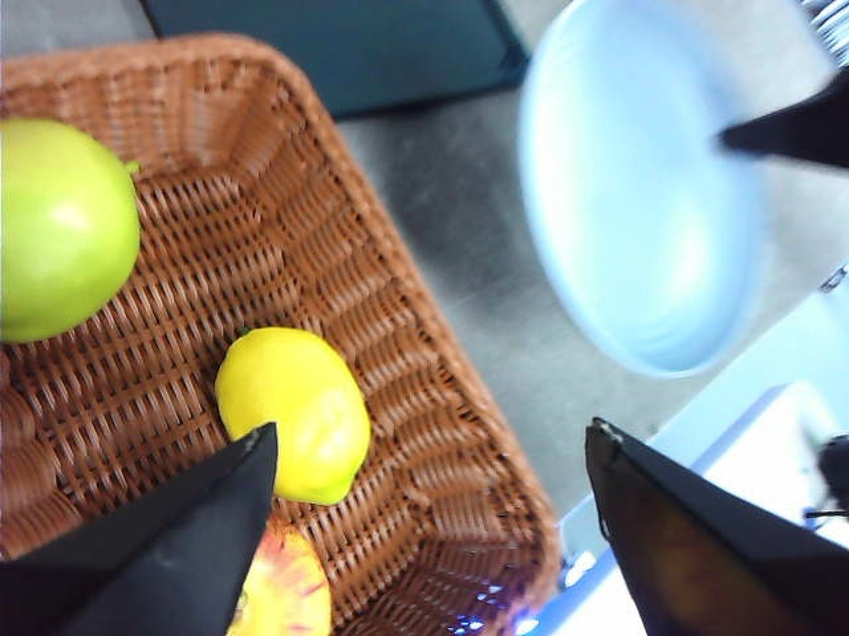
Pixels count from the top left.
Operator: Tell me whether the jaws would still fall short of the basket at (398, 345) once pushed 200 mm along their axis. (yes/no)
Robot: no
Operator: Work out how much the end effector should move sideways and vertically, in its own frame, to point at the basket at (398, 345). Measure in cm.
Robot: left: 1.8 cm and down: 4.3 cm
